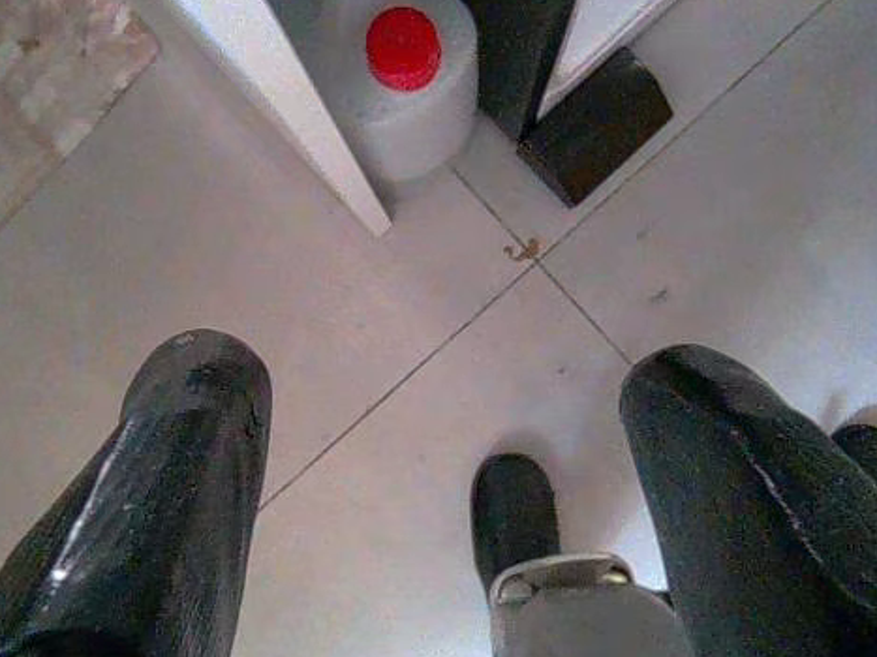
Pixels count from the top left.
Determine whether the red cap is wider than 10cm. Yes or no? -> No.
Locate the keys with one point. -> Keys not found.
